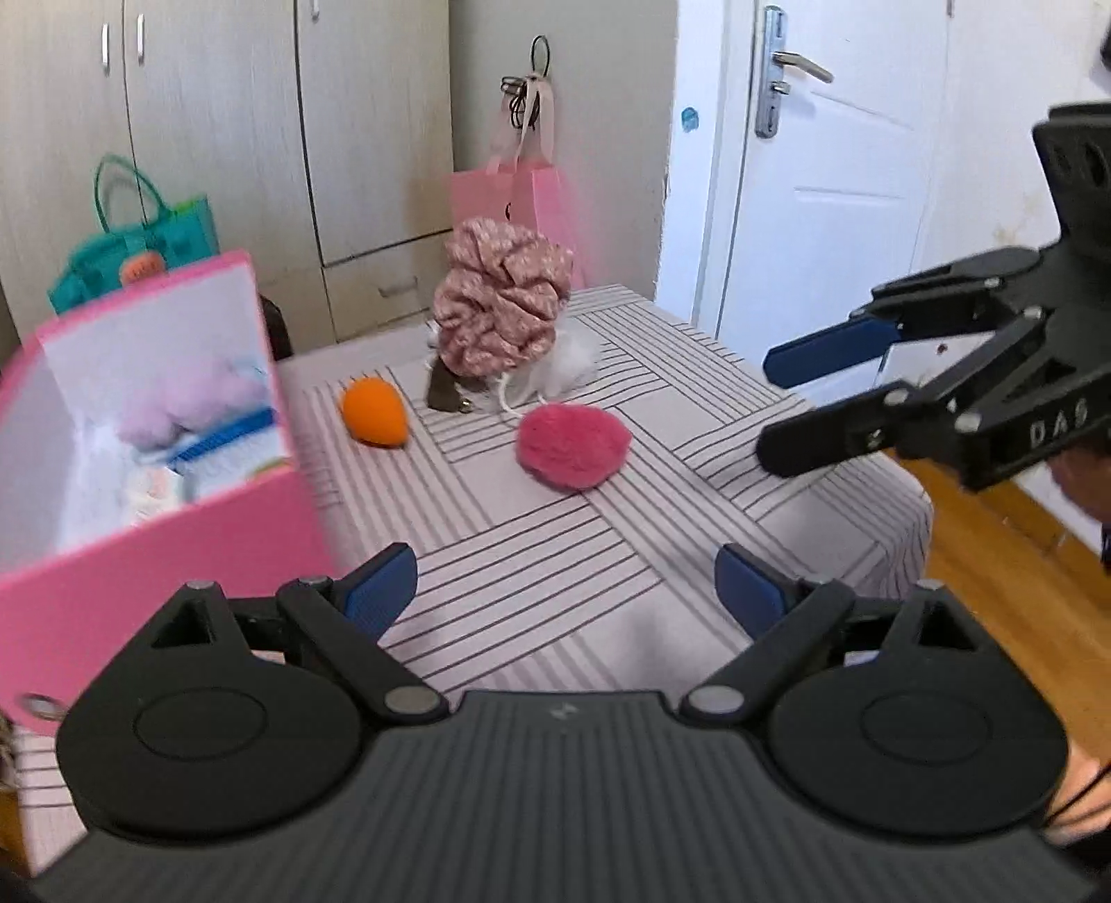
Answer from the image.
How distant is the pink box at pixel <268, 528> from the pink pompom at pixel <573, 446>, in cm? Around 17.4 centimetres
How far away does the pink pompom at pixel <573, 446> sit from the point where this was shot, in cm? Around 28.7 centimetres
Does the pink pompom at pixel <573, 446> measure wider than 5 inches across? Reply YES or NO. NO
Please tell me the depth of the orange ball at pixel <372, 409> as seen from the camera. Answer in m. Around 0.308 metres
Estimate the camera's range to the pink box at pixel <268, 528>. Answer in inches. Around 5.8 inches
